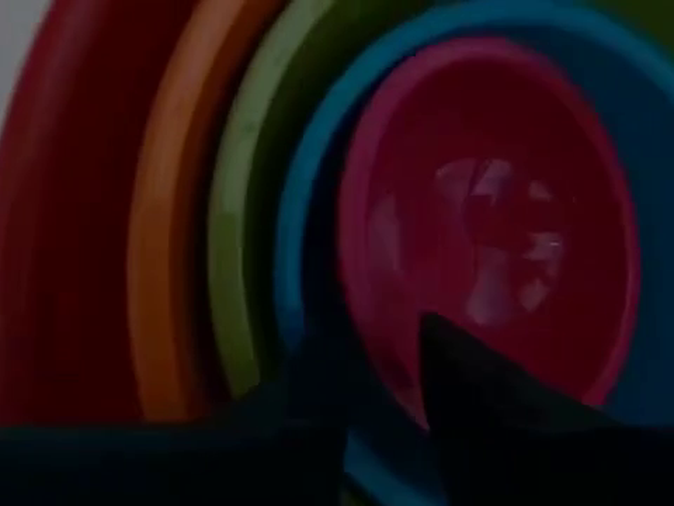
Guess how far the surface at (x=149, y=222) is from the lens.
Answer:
Roughly 0.081 meters
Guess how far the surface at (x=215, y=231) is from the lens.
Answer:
Roughly 0.093 meters
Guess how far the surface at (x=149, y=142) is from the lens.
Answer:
Roughly 0.083 meters
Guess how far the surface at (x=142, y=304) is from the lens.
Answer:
Roughly 0.080 meters
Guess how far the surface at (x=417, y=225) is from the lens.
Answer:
Roughly 0.147 meters
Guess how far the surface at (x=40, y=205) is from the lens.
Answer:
Roughly 0.071 meters
